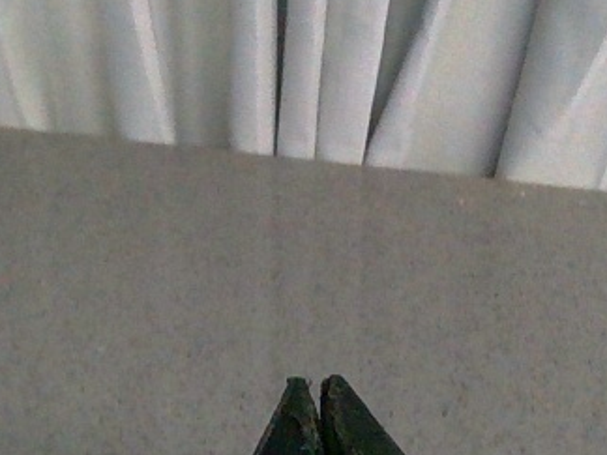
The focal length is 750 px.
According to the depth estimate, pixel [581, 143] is 55.8 cm from the camera.
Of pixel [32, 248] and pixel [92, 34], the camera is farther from pixel [92, 34].
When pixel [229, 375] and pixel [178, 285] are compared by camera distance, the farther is pixel [178, 285].
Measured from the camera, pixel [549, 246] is 52.7 cm away.
